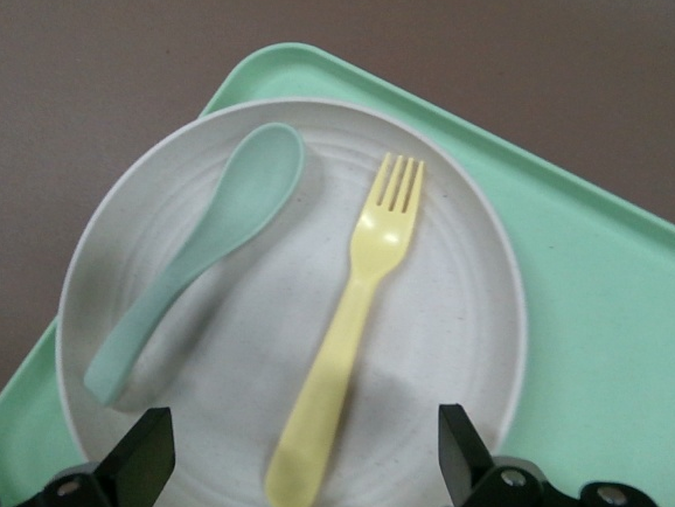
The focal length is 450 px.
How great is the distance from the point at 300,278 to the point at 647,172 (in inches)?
6.56

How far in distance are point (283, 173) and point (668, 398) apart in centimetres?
18.7

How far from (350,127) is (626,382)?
0.521 ft

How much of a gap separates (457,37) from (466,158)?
0.070 metres

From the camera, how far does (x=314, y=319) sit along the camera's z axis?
0.668 feet

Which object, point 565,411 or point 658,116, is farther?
point 658,116

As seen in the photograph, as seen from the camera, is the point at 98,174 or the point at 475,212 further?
the point at 98,174

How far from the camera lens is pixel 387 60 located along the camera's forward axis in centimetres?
23.4

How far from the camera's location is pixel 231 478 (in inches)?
7.59

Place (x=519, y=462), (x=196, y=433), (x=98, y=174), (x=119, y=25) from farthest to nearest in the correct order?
(x=119, y=25) > (x=98, y=174) > (x=196, y=433) > (x=519, y=462)

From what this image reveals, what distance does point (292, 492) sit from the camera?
0.599 ft

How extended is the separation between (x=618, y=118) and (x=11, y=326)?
31.9cm

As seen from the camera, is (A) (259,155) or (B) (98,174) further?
(B) (98,174)

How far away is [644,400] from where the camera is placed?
0.184 meters

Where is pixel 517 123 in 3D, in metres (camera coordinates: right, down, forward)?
(0.087, -0.063, 0.218)

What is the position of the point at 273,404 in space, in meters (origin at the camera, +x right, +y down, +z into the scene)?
(-0.028, 0.066, 0.198)

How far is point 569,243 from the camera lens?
0.201 meters

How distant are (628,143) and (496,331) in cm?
11.3

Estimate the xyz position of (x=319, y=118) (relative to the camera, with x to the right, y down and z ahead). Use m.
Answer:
(-0.008, -0.060, 0.199)

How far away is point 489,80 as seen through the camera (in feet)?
0.736

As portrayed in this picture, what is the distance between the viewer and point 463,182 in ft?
0.609

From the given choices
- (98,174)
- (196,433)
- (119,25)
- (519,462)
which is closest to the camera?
(519,462)

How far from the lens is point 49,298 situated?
23.2 centimetres
